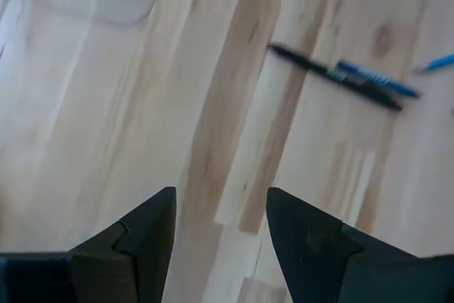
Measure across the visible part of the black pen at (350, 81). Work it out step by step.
Real size ≈ 13.9 cm
Endpoints: (271, 43), (401, 106)
Size in the image = √((401 - 271)² + (106 - 43)²) = 144 px
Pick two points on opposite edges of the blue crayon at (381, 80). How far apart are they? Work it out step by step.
Real size ≈ 8.5 cm
Endpoints: (337, 63), (419, 95)
Size in the image = √((419 - 337)² + (95 - 63)²) = 88 px
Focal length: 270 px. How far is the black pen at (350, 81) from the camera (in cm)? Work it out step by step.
Distance = focal length · real size / size in the image = 270 · 13.9 / 144 = 26.1 cm
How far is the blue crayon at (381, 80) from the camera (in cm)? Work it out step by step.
Distance = focal length · real size / size in the image = 270 · 8.5 / 88 = 26.1 cm
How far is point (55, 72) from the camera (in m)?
0.268
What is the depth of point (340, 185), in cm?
26.1
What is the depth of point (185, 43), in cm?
27.0
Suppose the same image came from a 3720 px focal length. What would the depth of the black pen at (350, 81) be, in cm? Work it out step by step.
Distance = focal length · real size / size in the image = 3720 · 13.9 / 144 = 359.1 cm
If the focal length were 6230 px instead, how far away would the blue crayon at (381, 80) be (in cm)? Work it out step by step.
Distance = focal length · real size / size in the image = 6230 · 8.5 / 88 = 601.8 cm
